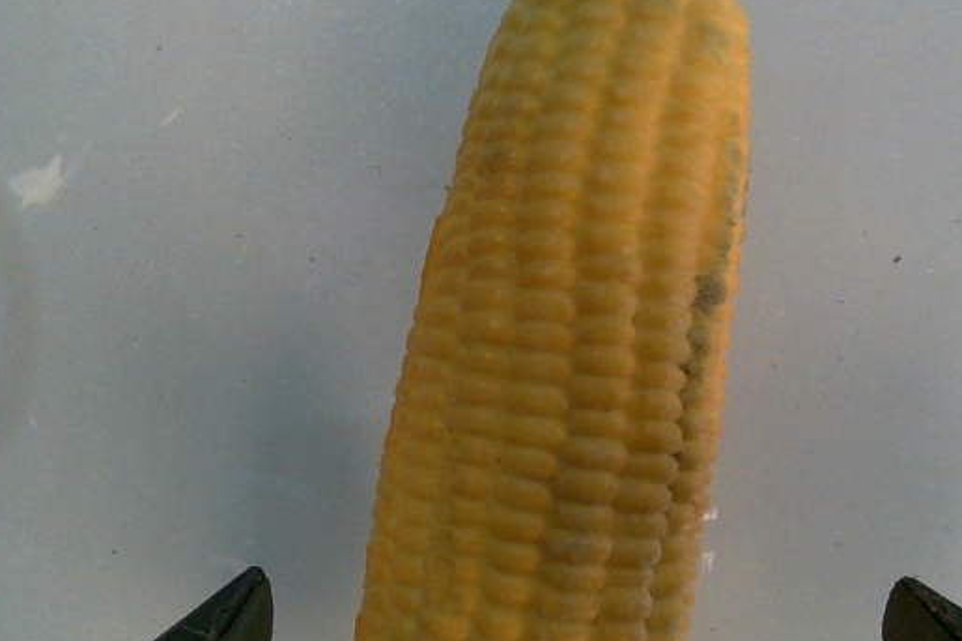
Calculate the tool-frame translation, excluding approach, that aligns the gripper with the knobbly yellow-orange corn cob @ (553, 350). I need it in mm. A rough figure will do. Digits only. Use signs: + is right and down. -> -3, -34
how far is the knobbly yellow-orange corn cob in front of gripper along the direction its pointing
I need it in mm. A rough figure will do. Digits only. -> 7
